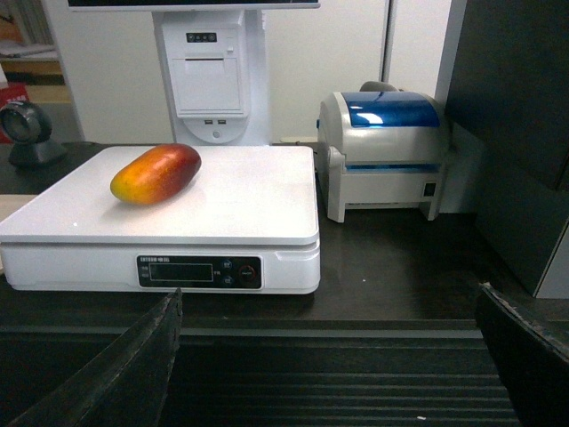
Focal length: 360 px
Q: distance between the label printer at pixel 391,152 and the surface at 513,81? A rough figure will do.
Around 18 cm.

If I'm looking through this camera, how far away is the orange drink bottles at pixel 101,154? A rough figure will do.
I can't find the orange drink bottles in this picture.

Can you see a scale?
yes

Where along the depth axis is the mango, counting from the camera? A rough figure will do.
41 cm.

